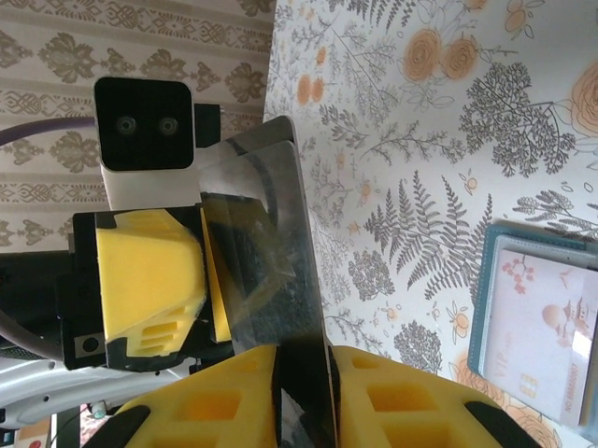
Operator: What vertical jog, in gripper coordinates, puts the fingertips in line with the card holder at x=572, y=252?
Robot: Down 2.2 cm
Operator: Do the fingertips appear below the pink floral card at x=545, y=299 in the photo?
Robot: Yes
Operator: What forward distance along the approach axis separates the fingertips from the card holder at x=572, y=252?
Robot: ~9.4 cm
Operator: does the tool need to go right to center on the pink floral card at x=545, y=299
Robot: Yes
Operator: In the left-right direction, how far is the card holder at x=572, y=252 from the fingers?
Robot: Right 14.1 cm
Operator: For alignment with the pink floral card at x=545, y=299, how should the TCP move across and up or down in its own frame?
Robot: Right 13.3 cm / down 4.9 cm
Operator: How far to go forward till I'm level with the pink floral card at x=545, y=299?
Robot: ~9.1 cm
